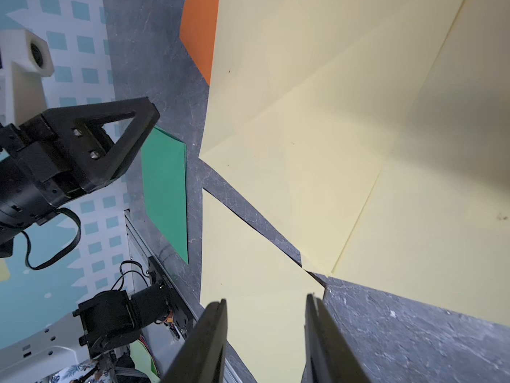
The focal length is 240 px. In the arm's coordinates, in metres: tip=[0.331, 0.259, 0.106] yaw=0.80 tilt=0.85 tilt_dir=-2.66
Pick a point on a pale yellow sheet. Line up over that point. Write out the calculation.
Pale yellow sheet: at (328, 45)
Going straight down, the gripper lands at: (370, 245)
Error right in the image ≈ -0.036 m
Error up in the image ≈ 0.116 m
Image right, in the arm's axes = (cos(yaw), sin(yaw)) = (cos(0.80), sin(0.80)) = (0.697, 0.717)
Image up, in the arm's axes = (-sin(yaw), cos(yaw)) = (-0.717, 0.697)
Move = error right * image right + error up * image up = -0.036 * (0.697, 0.717) + 0.116 * (-0.717, 0.697) = (-0.108, 0.055) m
Goal = tip + move = (0.331, 0.259) + (-0.108, 0.055) = (0.223, 0.314) m
Length of the move = sqrt((-0.108)^2 + 0.055^2) = 0.121 m
Already lined up (within 0.02 m)? 0.121 >= 0.02, so no
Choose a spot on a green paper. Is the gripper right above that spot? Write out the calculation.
Green paper: at (162, 149)
Going straight down, the gripper lands at: (370, 245)
Error right in the image ≈ -0.340 m
Error up in the image ≈ 0.033 m
Image right, in the arm's axes = (cos(yaw), sin(yaw)) = (cos(0.80), sin(0.80)) = (0.697, 0.717)
Image up, in the arm's axes = (-sin(yaw), cos(yaw)) = (-0.717, 0.697)
Move = error right * image right + error up * image up = -0.340 * (0.697, 0.717) + 0.033 * (-0.717, 0.697) = (-0.261, -0.221) m
Goal = tip + move = (0.331, 0.259) + (-0.261, -0.221) = (0.070, 0.038) m
Length of the move = sqrt((-0.261)^2 + (-0.221)^2) = 0.342 m
Lined up (within 0.02 m)? 0.342 >= 0.02, so no
